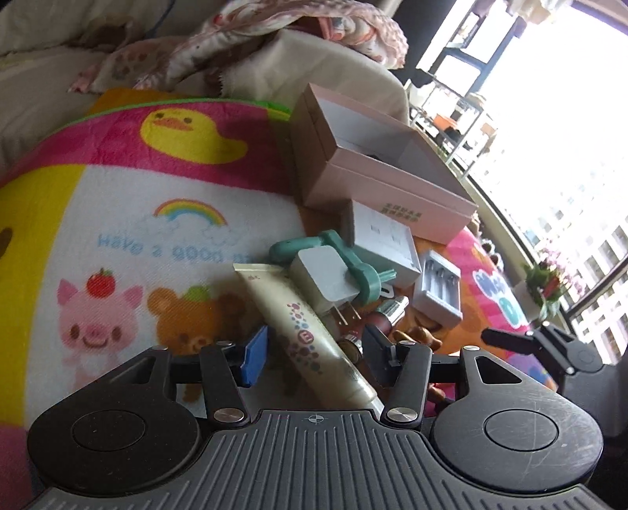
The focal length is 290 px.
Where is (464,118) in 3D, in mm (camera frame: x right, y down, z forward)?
(1282, -1200, 2064)

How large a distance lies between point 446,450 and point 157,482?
58 mm

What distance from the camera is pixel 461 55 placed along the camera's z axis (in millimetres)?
2104

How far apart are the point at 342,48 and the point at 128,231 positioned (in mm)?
438

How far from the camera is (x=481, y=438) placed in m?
0.05

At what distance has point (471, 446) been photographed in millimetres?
47

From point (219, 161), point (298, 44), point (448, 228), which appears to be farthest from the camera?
point (298, 44)

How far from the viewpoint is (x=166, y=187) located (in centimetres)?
20.4

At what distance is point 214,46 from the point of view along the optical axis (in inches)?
13.82

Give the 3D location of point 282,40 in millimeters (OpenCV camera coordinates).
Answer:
(-47, -318, 340)

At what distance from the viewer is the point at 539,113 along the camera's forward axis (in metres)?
1.64

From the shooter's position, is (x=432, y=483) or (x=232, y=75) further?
(x=232, y=75)

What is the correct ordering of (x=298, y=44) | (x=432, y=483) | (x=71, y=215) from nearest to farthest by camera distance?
(x=432, y=483)
(x=71, y=215)
(x=298, y=44)

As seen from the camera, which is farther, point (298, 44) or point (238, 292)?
point (298, 44)

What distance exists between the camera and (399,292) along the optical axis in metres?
0.25

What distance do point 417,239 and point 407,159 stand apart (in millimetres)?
176

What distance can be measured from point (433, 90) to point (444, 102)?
16.2cm

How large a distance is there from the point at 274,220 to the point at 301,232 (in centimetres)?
2.4

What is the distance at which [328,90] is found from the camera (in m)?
0.36

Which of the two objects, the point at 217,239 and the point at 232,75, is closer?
the point at 217,239

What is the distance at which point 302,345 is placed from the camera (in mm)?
136

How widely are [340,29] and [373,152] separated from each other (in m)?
0.22

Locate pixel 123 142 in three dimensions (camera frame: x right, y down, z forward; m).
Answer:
(-0.176, -0.107, 0.213)
